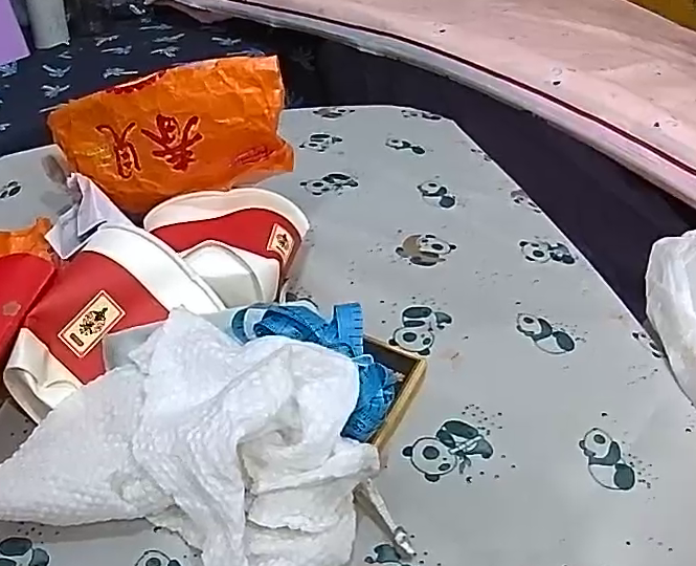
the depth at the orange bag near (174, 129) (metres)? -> About 0.313 m from the camera.
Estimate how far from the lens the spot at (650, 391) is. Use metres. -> 0.291 m, roughly.
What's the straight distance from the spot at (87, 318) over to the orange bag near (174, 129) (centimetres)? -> Somewhere around 11.3 cm.
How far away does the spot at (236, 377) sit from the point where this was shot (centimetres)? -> Roughly 21.3 cm.
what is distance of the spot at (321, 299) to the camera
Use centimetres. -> 33.3 cm or so.
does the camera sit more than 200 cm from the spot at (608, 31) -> no
